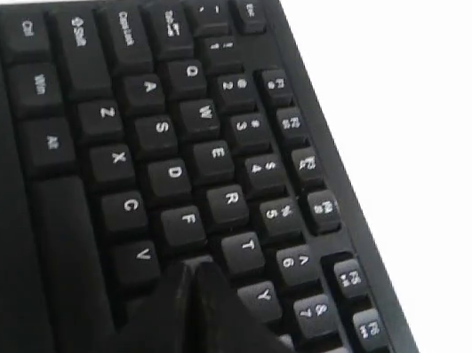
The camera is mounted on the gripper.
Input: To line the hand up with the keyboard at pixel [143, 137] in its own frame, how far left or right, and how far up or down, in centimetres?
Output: Move 1.7cm to the left and 3.6cm up.
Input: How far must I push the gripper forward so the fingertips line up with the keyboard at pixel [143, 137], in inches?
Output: It's 2.4in.
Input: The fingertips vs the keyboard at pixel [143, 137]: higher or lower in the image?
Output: In the image, the fingertips appear lower than the keyboard at pixel [143, 137].
